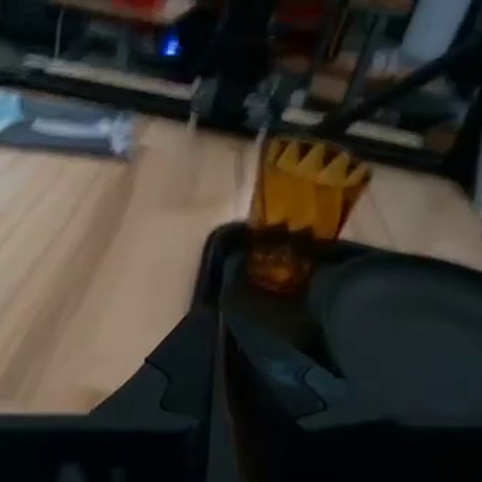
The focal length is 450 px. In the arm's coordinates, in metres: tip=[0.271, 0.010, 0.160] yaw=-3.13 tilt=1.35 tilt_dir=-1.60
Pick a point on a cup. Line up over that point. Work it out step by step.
Cup: pixel (303, 209)
Spot straight below the gripper: below the picture
Gap right in the picture: about 0.098 m
Gap up in the picture: about 0.236 m
Picture right, in the arm's axes = (cos(yaw), sin(yaw)) = (cos(-3.13), sin(-3.13)) = (-1.000, -0.012)
Picture up, in the arm's axes = (-sin(yaw), cos(yaw)) = (0.012, -1.000)
Move = gap right * picture right + gap up * picture up = 0.098 * (-1.000, -0.012) + 0.236 * (0.012, -1.000) = (-0.095, -0.237) m
Target = tip + move = (0.271, 0.010) + (-0.095, -0.237) = (0.176, -0.227) m
Distance to move = sqrt((-0.095)^2 + (-0.237)^2) = 0.255 m
Lined up to begin with (within 0.02 m)? 0.255 >= 0.02, so no
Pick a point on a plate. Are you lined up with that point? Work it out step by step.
Plate: pixel (443, 334)
Spot straight below the gripper: below the picture
Gap right in the picture: about 0.252 m
Gap up in the picture: about 0.215 m
Picture right, in the arm's axes = (cos(yaw), sin(yaw)) = (cos(-3.13), sin(-3.13)) = (-1.000, -0.012)
Picture up, in the arm's axes = (-sin(yaw), cos(yaw)) = (0.012, -1.000)
Move = gap right * picture right + gap up * picture up = 0.252 * (-1.000, -0.012) + 0.215 * (0.012, -1.000) = (-0.249, -0.218) m
Target = tip + move = (0.271, 0.010) + (-0.249, -0.218) = (0.022, -0.208) m
Distance to move = sqrt((-0.249)^2 + (-0.218)^2) = 0.331 m
Lined up (within 0.02 m)? 0.331 >= 0.02, so no
